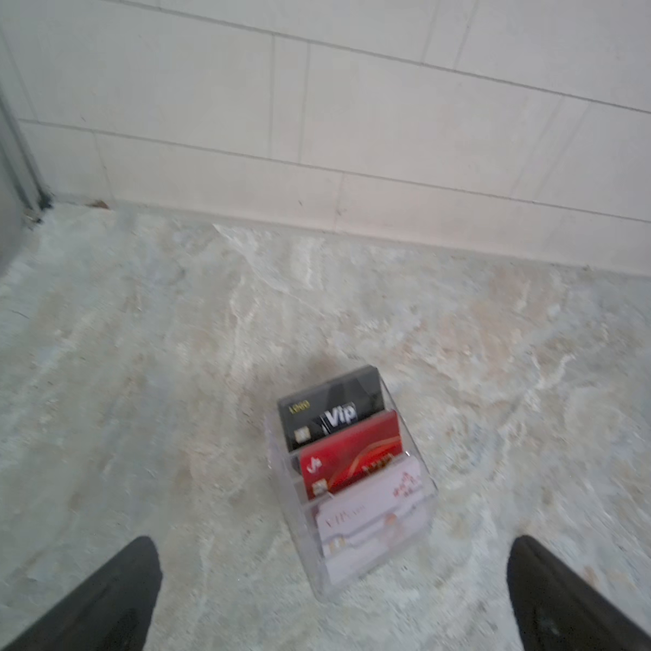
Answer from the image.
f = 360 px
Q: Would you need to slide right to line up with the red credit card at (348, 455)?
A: Yes.
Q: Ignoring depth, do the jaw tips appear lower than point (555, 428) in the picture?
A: Yes.
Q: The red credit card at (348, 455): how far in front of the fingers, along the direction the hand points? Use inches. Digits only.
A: 5.9
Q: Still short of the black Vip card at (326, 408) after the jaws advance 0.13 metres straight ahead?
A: Yes.
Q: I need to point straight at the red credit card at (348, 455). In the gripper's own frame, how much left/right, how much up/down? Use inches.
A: right 0.6, down 4.1
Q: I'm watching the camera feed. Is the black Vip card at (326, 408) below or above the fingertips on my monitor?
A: Above.
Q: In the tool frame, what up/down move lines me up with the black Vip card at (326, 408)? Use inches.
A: down 3.1
